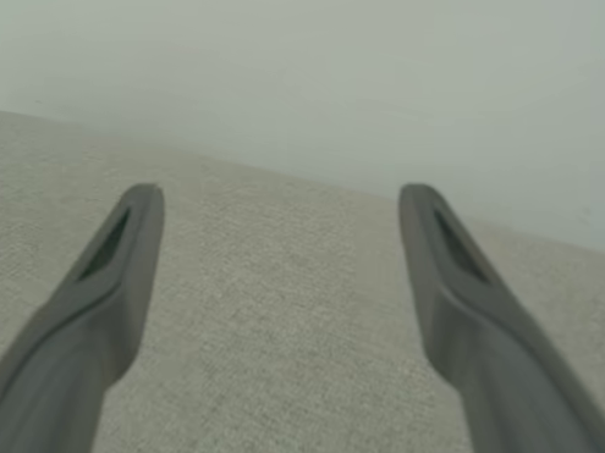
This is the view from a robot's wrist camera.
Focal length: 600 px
| farthest of the point at (x=9, y=451) and the point at (x=304, y=11) | The point at (x=304, y=11) |
| range to the point at (x=117, y=271) | 86 millimeters |
| which farther the point at (x=296, y=221) vs the point at (x=539, y=128) | The point at (x=539, y=128) |
| the point at (x=544, y=70) depth from viewpoint | 442 millimeters |
| viewer distance to the point at (x=31, y=14) | 676 millimeters |
